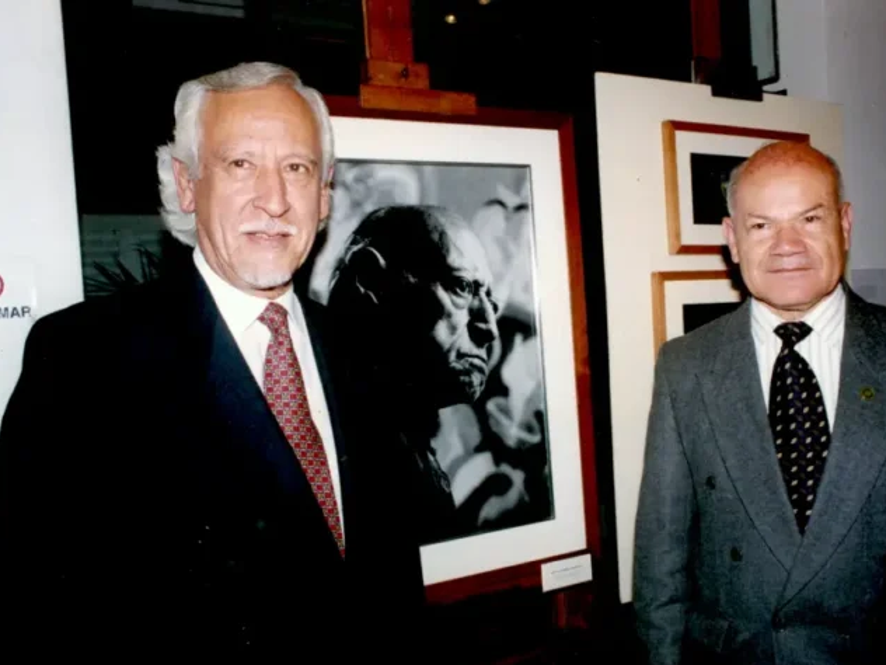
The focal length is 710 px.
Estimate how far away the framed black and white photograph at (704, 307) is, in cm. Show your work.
Opposite edges: (651, 298), (742, 298)
Physical size ≈ 22.9 cm
Size in the image = 742 − 651 = 91 px
Depth = focal length × physical size / size in the image = 710 × 22.9 / 91 = 178.7 cm
